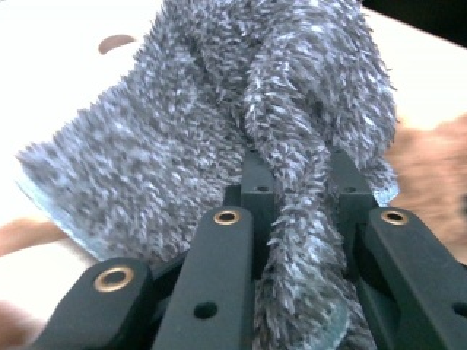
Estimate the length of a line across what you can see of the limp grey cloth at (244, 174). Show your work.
Physical size ~ 16.8 cm
Edges: (22, 174), (393, 174)
Size in the image = 393 - 22 = 371 px
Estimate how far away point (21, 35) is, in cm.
35.4
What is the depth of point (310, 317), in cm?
8.1
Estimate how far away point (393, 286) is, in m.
0.064
